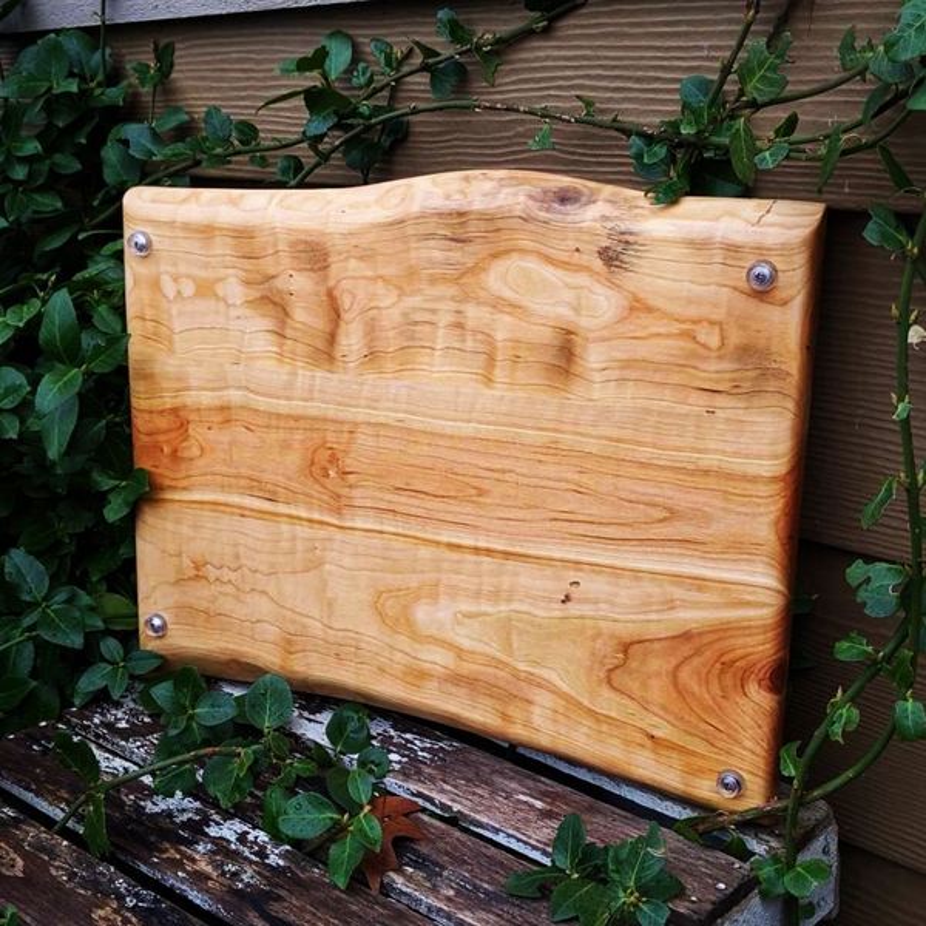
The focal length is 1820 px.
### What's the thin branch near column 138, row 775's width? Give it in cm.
Around 0.4 centimeters, I'd say.

